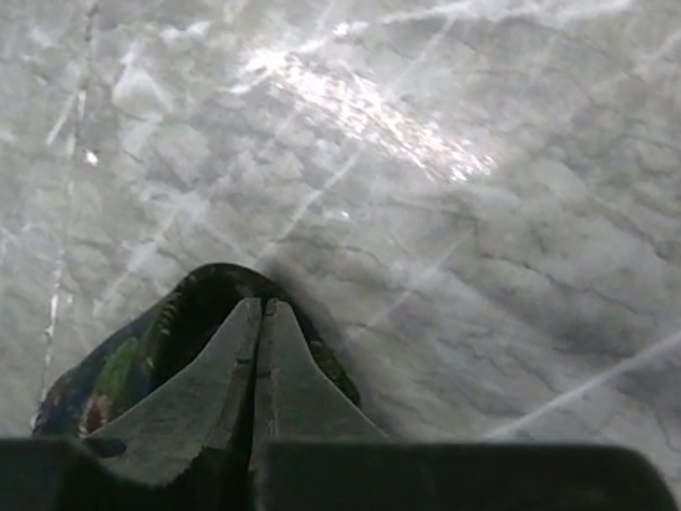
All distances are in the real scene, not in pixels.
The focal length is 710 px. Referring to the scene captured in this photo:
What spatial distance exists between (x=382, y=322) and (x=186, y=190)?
7.2cm

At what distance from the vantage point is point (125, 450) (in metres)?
0.07

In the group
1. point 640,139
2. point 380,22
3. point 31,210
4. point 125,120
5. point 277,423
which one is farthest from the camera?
point 31,210

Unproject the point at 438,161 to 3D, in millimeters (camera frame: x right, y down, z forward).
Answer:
(22, -22, 165)

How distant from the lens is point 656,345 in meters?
0.15

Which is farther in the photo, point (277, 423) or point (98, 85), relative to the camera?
point (98, 85)

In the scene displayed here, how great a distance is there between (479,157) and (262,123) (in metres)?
0.06

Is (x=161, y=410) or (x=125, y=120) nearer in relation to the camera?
(x=161, y=410)

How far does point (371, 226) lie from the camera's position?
0.18 metres

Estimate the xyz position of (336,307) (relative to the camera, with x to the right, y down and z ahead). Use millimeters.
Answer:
(-1, 14, 194)

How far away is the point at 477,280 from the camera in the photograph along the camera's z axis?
0.17 meters

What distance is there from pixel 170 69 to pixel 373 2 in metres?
0.07

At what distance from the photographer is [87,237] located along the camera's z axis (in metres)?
0.24

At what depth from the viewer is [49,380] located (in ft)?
0.93

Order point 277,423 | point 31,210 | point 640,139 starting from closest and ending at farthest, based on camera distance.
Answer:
1. point 277,423
2. point 640,139
3. point 31,210

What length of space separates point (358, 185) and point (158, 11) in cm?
7.8

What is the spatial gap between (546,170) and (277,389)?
0.08m

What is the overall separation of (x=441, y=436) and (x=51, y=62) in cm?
16.8

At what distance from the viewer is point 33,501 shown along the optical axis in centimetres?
3.2

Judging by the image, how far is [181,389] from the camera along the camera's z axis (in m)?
0.10

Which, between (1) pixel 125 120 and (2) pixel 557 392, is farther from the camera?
(1) pixel 125 120

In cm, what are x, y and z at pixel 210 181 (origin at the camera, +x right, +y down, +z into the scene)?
(-3.8, -2.2, 20.4)

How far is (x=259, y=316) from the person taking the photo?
0.437 ft
